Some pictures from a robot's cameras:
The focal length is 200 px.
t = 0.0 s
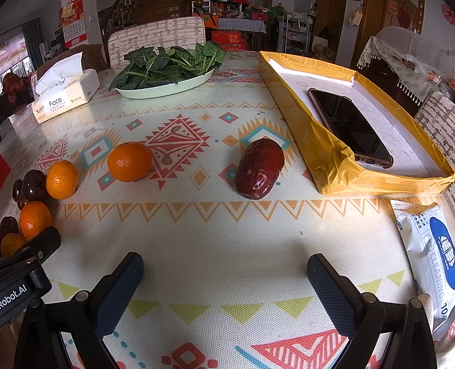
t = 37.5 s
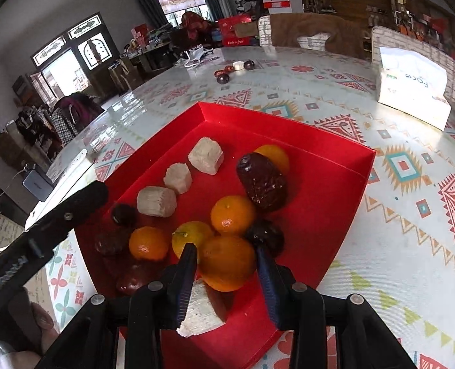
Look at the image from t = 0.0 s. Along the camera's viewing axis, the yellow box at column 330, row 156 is 0.12 m out.
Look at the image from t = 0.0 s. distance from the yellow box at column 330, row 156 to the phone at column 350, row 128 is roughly 0.11 m
